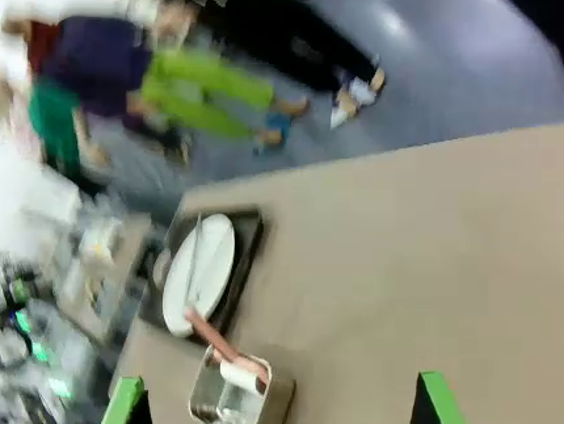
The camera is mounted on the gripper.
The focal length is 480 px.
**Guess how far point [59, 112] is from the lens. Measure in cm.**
217.0 centimeters.

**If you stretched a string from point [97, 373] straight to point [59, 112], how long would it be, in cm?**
127.2 centimeters.

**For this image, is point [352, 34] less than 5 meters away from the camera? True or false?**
True.

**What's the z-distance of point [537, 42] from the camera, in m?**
1.635 meters.

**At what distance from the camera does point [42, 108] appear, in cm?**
210.3 centimeters.

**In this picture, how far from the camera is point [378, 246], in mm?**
634 millimeters.

